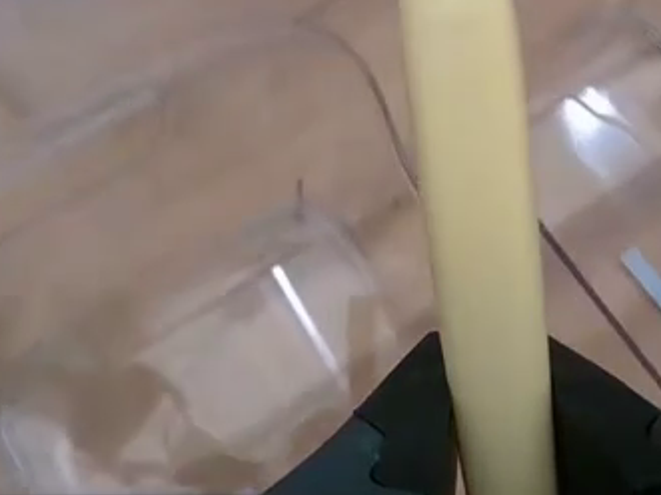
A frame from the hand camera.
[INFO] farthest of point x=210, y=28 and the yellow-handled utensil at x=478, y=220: Point x=210, y=28.
